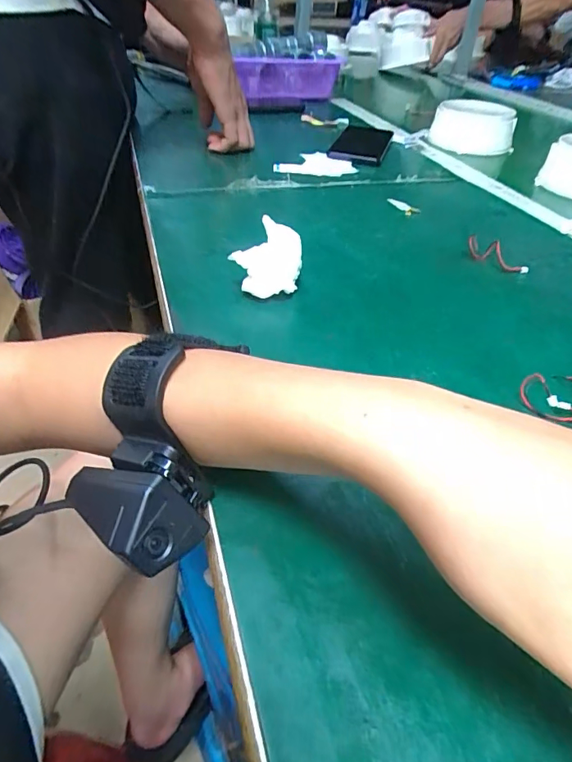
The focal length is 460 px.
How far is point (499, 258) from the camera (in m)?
0.399
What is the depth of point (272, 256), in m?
0.319
